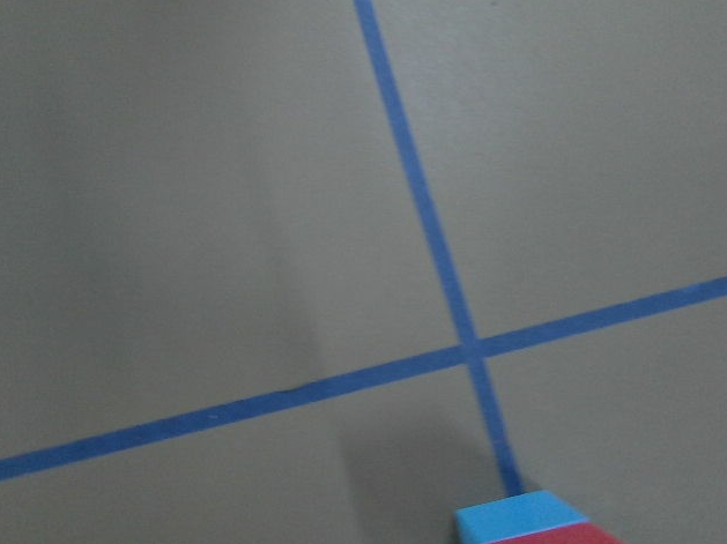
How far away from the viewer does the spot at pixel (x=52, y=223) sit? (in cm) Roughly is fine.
28 cm.
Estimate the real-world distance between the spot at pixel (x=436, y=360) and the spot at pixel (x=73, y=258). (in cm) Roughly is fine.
20 cm.
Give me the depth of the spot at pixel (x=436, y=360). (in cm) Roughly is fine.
28 cm.
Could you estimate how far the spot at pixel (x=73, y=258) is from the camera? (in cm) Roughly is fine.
28 cm.
